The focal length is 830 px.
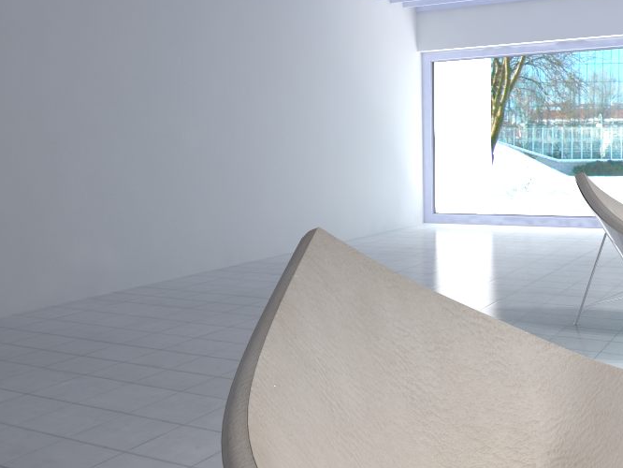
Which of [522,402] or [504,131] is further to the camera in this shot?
[504,131]

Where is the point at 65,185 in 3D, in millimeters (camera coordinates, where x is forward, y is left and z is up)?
(4982, 1485, 292)

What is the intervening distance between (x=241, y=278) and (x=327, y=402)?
4572 mm

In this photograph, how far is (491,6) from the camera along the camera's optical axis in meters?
9.04

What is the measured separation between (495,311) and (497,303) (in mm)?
218

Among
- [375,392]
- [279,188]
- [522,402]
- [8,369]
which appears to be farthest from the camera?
[279,188]

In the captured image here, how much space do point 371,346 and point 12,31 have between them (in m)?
3.85

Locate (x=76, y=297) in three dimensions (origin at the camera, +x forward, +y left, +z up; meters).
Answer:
(5.10, 1.44, -0.39)

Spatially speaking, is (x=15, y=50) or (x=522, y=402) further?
(x=15, y=50)

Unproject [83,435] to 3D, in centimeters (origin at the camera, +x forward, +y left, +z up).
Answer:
(268, 73, -64)

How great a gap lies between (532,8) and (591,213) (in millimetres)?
2941

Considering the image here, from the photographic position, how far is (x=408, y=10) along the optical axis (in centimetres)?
927

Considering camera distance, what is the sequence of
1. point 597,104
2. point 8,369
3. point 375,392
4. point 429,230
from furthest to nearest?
point 597,104 > point 429,230 > point 8,369 > point 375,392

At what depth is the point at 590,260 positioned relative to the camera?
644 centimetres

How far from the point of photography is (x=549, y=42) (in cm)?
890

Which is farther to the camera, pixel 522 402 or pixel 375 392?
pixel 522 402

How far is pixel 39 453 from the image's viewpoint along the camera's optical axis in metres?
2.53

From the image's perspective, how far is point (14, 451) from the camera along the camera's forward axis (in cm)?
254

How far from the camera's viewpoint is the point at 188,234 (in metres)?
6.02

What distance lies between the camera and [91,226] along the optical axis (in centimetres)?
518

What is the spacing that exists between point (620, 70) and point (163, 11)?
6.56 metres

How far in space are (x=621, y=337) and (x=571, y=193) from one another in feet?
22.9

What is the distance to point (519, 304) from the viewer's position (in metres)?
4.73
